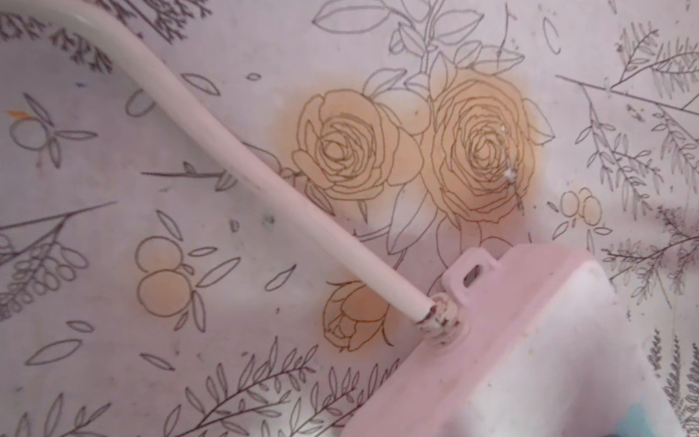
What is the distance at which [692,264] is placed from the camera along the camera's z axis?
0.540 ft

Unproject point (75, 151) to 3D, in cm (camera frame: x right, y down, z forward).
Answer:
(-5.3, -1.2, 10.3)

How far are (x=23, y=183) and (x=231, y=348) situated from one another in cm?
5.0

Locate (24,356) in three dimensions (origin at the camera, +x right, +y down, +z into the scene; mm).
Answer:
(-62, 26, 100)

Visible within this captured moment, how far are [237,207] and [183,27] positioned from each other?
0.037m

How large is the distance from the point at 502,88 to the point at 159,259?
101 mm

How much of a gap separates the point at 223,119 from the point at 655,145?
14.8 centimetres

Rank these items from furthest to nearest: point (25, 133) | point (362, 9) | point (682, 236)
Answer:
point (682, 236), point (362, 9), point (25, 133)

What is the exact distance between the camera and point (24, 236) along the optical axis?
0.100 m

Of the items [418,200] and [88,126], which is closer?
[88,126]

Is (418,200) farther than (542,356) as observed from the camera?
Yes

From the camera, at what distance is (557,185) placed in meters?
0.142

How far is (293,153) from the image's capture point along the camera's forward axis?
0.380 feet

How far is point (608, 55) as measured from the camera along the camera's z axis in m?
0.149

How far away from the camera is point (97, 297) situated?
0.103 m

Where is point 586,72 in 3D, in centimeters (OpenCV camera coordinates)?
(7.9, -4.5, 14.6)

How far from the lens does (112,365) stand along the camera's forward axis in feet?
0.341

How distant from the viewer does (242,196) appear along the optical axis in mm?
112

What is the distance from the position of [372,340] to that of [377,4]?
82 millimetres

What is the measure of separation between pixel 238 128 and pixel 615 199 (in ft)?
0.410

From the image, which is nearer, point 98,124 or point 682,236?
point 98,124

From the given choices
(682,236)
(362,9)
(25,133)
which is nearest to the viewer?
(25,133)

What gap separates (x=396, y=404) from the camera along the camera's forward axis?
106 mm
